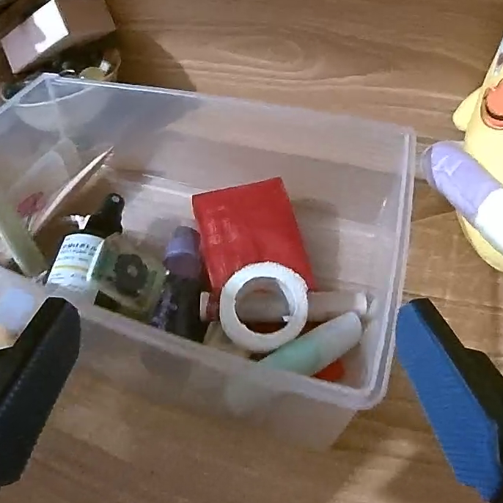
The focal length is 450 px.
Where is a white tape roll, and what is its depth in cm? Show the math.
Position in the image: (294, 287)
Endpoints: (263, 262), (263, 352)
Size in pixels = 352 - 262 = 90 px
Real size ≈ 3.9 cm
Depth = focal length × real size / size in pixels = 450 × 3.9 / 90 = 19.5 cm
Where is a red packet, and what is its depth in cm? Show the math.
Position in the image: (245, 224)
Endpoints: (202, 253), (299, 232)
Size in pixels = √((299 - 202)² + (253 - 232)²) = 99 px
Real size ≈ 5.5 cm
Depth = focal length × real size / size in pixels = 450 × 5.5 / 99 = 25.0 cm
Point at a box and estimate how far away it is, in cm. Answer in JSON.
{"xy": [347, 171], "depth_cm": 26.7}
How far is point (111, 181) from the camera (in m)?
0.328
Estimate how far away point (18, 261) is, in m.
0.238
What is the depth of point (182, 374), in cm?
16.4
